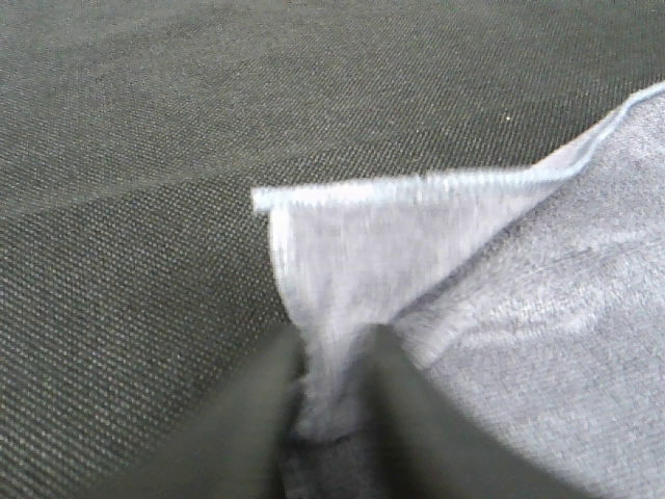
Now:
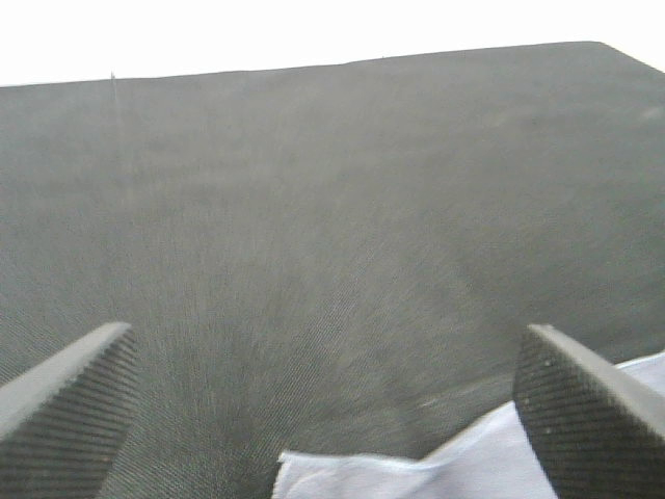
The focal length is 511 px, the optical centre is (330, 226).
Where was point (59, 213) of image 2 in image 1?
out of view
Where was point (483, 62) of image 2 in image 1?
out of view
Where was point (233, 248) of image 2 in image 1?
out of view
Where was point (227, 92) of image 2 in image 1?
out of view
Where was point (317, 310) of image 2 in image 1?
[335, 40]
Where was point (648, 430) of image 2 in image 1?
on the gripper
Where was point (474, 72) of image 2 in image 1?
out of view
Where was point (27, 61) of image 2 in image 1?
out of view
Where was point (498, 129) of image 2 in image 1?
out of view
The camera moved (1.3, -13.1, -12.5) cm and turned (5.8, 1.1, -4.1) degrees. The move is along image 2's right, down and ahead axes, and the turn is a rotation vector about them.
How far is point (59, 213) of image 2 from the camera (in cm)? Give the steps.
In image 1: out of view, so can't triangulate
Depth ≈ 46.3 cm
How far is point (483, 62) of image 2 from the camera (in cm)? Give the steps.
In image 1: out of view, so can't triangulate
Depth ≈ 77.0 cm
